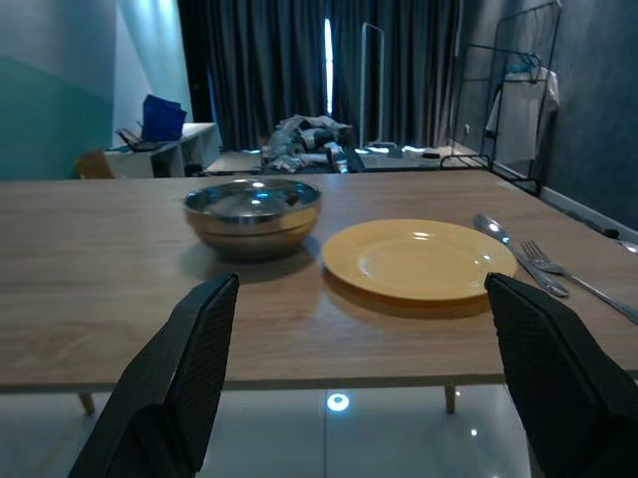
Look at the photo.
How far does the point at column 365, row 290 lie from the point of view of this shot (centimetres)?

35.3 cm.

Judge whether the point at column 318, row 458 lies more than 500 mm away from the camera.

Yep.

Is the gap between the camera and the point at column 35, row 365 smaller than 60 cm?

Yep.

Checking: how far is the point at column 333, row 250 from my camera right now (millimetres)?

430 mm.

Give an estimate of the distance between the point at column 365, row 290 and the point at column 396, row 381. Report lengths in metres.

0.102 m.

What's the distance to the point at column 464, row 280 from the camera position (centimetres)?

36.6 cm.

